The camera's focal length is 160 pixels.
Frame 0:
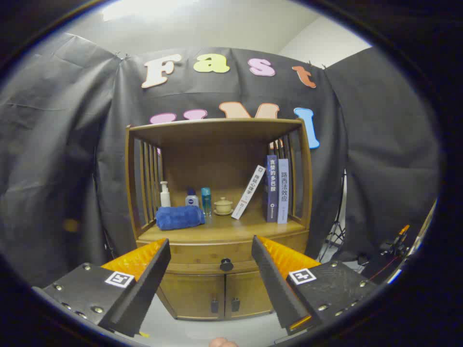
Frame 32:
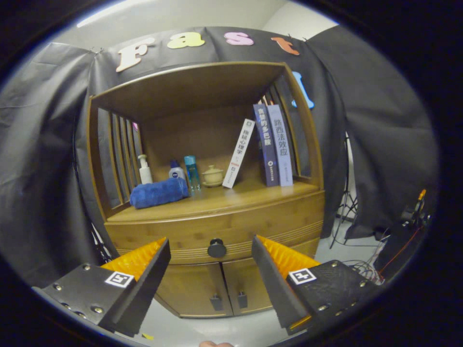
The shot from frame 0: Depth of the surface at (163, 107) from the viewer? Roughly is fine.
863 millimeters or so.
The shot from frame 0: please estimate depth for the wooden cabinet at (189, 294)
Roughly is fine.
Its depth is about 395 millimeters.
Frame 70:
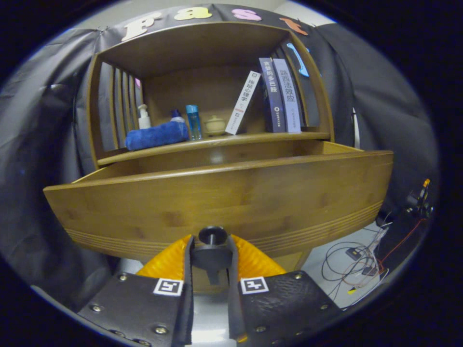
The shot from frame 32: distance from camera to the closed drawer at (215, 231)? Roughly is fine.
It's 315 millimeters away.
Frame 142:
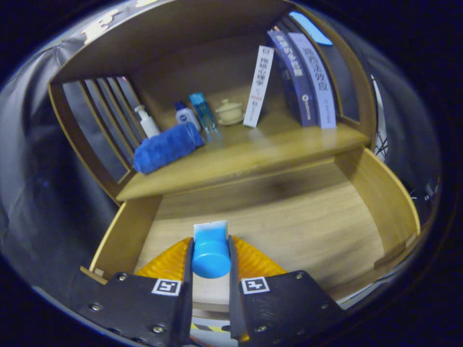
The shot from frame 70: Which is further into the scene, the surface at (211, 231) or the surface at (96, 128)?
I'd go with the surface at (96, 128).
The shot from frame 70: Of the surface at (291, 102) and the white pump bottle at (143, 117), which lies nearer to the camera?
Pretty sure it's the surface at (291, 102).
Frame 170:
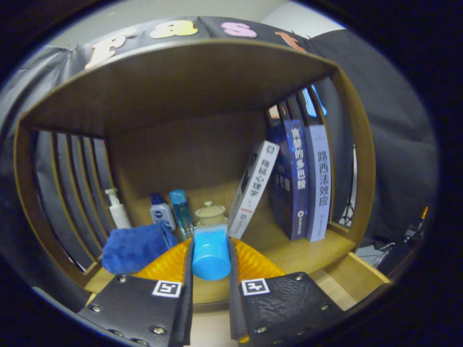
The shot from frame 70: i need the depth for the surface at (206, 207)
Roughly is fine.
Estimated at 153 millimeters.
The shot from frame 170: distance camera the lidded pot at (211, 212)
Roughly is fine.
Somewhere near 382 millimeters.
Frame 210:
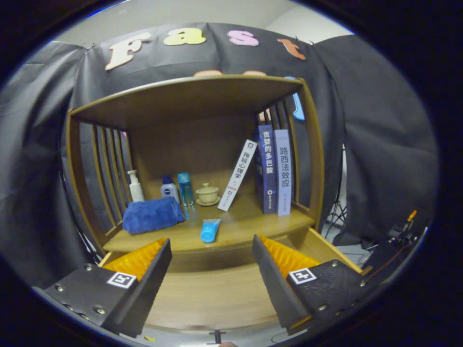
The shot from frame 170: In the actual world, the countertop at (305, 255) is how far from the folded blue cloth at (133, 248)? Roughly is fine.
About 320 millimeters.
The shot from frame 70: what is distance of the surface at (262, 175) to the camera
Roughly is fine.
147 millimeters from the camera.
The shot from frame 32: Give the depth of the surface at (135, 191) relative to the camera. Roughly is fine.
390 millimeters.
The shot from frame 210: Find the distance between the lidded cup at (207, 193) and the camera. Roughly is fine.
517 millimeters or so.
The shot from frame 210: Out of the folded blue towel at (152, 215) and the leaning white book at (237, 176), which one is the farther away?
That would be the leaning white book.
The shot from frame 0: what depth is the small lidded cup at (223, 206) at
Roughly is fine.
Around 765 millimeters.
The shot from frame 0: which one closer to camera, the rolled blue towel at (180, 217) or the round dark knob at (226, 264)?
Pretty sure it's the round dark knob.
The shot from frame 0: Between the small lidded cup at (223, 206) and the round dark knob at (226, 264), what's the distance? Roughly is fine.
Roughly 408 millimeters in a straight line.
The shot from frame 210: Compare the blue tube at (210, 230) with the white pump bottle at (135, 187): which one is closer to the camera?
Looks like the blue tube.
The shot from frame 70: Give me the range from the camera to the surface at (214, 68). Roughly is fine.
The camera is 530 millimeters from the surface at (214, 68).
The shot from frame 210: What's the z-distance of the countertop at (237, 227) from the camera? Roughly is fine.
Maybe 371 millimeters.
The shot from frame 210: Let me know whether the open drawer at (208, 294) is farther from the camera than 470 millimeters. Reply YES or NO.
NO
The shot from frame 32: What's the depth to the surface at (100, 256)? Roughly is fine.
The camera is 488 millimeters from the surface at (100, 256).
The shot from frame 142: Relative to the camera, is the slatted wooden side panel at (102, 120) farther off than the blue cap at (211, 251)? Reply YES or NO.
YES
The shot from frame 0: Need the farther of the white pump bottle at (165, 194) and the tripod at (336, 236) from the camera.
Probably the tripod.
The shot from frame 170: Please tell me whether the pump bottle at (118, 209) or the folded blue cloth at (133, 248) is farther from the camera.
The pump bottle, by depth.
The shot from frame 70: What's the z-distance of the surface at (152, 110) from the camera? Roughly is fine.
Depth: 568 millimeters.
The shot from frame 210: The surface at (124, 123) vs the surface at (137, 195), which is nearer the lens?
It looks like the surface at (124, 123) is nearer.
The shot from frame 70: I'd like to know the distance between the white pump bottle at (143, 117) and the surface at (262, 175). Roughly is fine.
roughly 515 millimeters
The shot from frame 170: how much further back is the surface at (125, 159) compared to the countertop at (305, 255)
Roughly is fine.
I'd say 172 millimeters.
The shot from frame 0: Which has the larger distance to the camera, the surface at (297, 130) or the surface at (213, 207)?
That's the surface at (213, 207).
